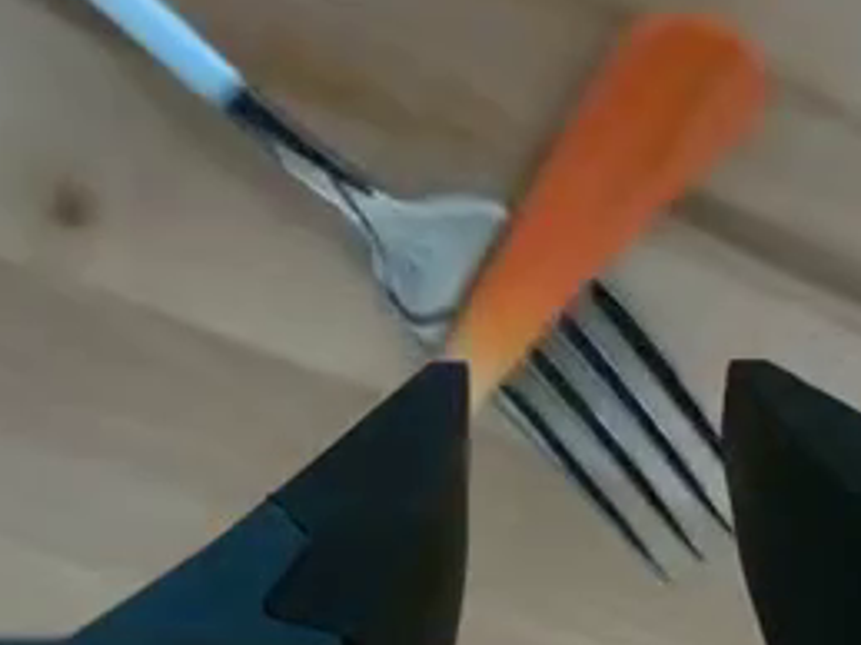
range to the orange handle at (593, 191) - 0.13 m.
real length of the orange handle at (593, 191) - 0.05 m.
